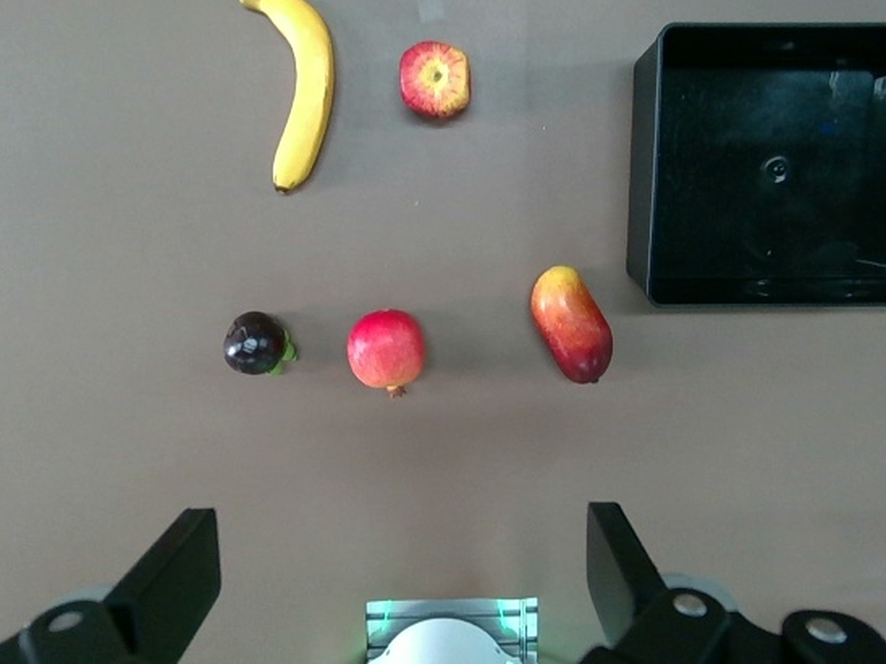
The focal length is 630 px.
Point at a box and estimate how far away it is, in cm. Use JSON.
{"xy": [794, 146], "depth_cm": 62.6}
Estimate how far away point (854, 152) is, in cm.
62.6
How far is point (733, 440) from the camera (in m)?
0.679
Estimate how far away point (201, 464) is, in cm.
68.3
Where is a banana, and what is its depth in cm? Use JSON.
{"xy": [303, 26], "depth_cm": 57.7}
